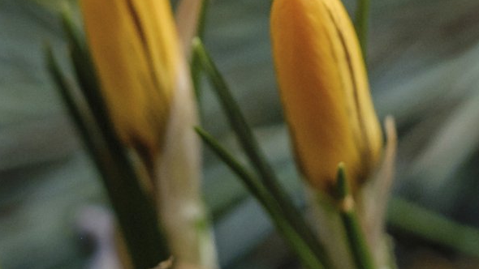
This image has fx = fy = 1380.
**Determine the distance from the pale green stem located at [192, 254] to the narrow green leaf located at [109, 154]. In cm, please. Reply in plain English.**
A string stretched from the pale green stem located at [192, 254] to the narrow green leaf located at [109, 154] would measure 1.4 centimeters.

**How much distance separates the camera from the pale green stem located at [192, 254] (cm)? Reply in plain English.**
The estimated depth of the pale green stem located at [192, 254] from the camera is 14.5 centimeters.

